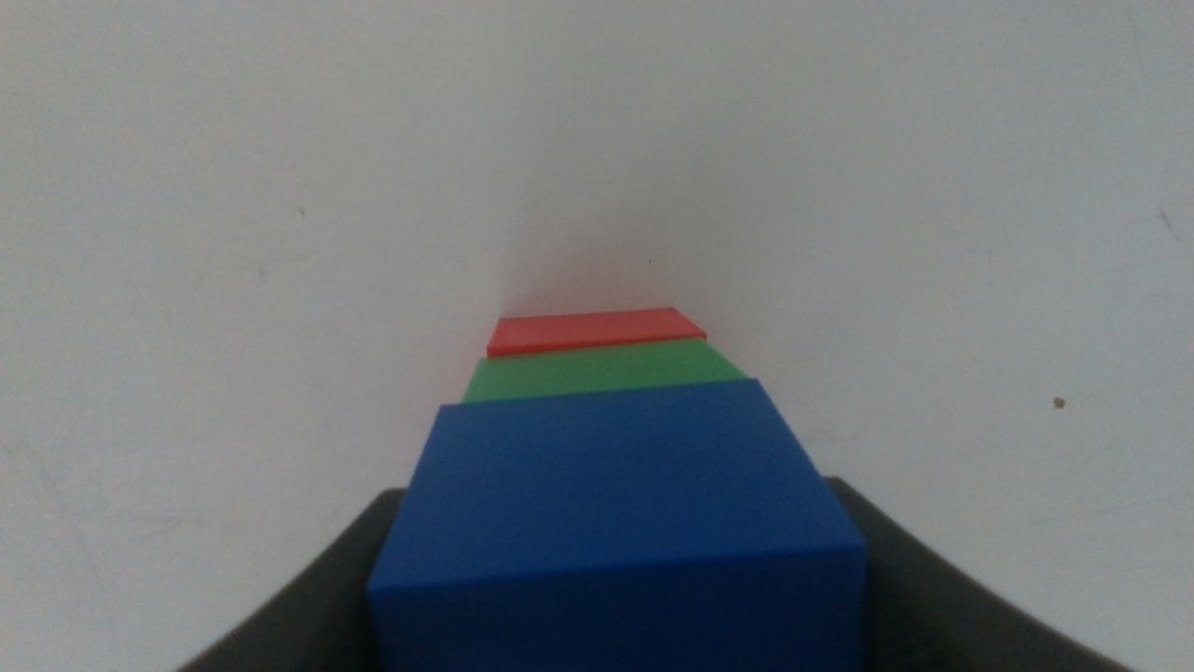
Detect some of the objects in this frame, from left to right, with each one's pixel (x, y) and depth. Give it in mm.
red block: [596, 329], 223 mm
green block: [668, 363], 196 mm

